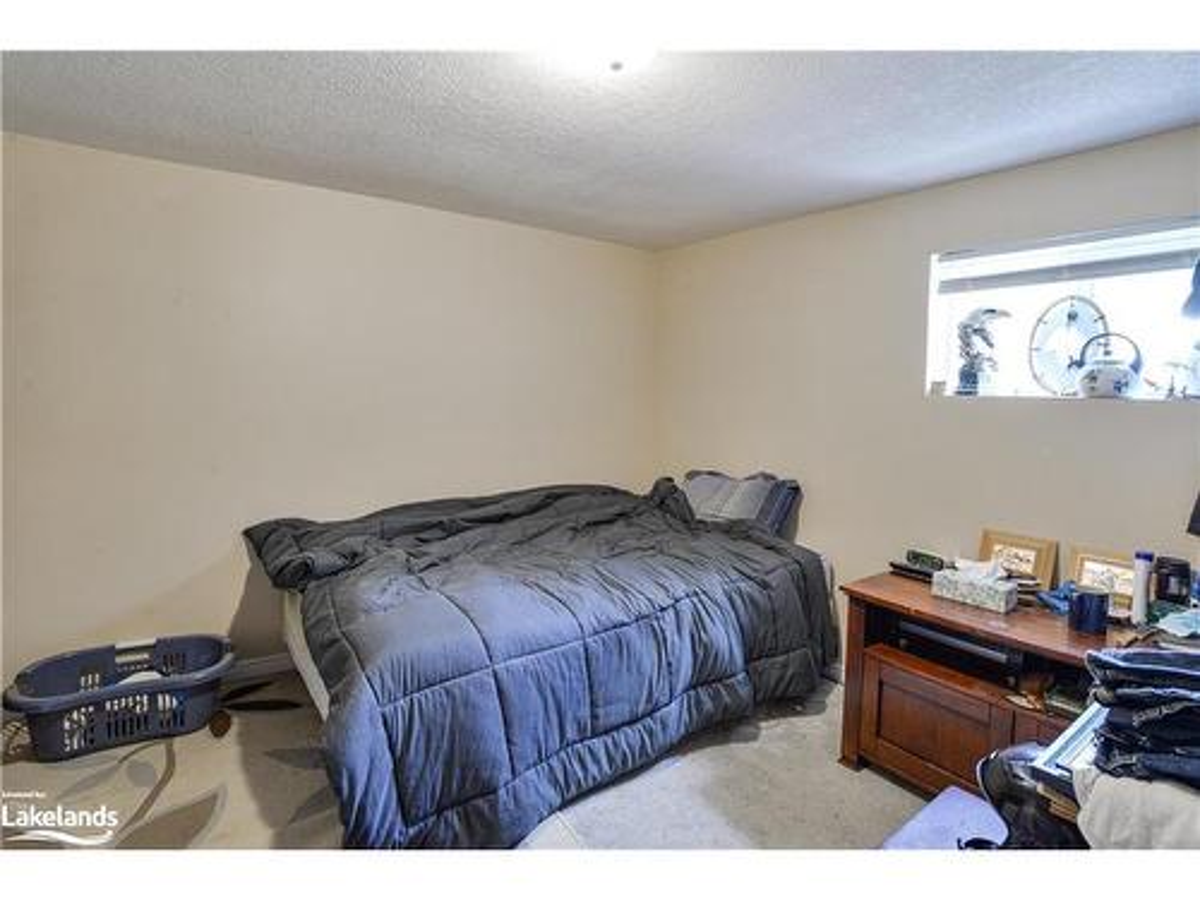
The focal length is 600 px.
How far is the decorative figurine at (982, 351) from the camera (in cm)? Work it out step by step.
Opposite edges: (987, 307), (962, 395)
True size ≈ 36.9 cm
Size in the image = √((987 - 962)² + (395 - 307)²) = 91 px
Distance = focal length × true size / size in the image = 600 × 36.9 / 91 = 243.3 cm
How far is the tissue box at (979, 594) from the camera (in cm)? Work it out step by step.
Opposite edges: (931, 583), (1017, 598)
True size ≈ 28.5 cm
Size in the image = √((1017 - 931)² + (598 - 583)²) = 87 px
Distance = focal length × true size / size in the image = 600 × 28.5 / 87 = 196.6 cm
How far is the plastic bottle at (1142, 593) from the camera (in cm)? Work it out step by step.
Opposite edges: (1145, 551), (1139, 626)
True size ≈ 22.2 cm
Size in the image = √((1145 - 1139)² + (626 - 551)²) = 75 px
Distance = focal length × true size / size in the image = 600 × 22.2 / 75 = 177.6 cm
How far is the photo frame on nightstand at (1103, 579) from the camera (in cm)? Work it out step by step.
Opposite edges: (1113, 553), (1113, 618)
True size ≈ 21.4 cm
Size in the image = 618 - 553 = 65 px
Distance = focal length × true size / size in the image = 600 × 21.4 / 65 = 197.5 cm
